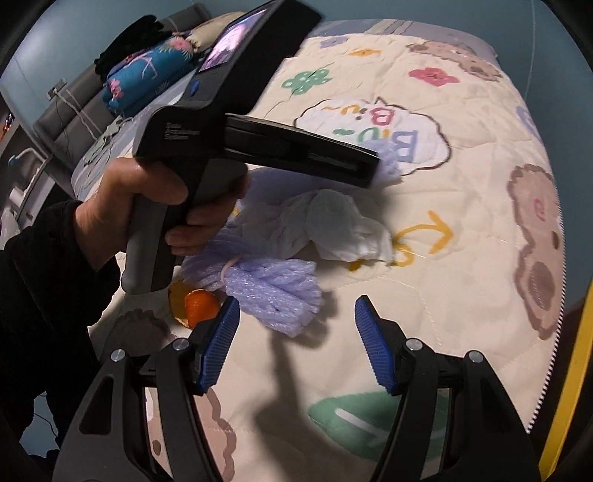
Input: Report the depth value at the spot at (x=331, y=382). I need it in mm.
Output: 122 millimeters
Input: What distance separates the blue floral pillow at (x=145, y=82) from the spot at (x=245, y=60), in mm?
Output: 1442 millimeters
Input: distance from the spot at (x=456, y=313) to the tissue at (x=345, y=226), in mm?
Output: 98 millimeters
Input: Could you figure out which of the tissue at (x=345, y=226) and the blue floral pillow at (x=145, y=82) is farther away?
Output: The blue floral pillow
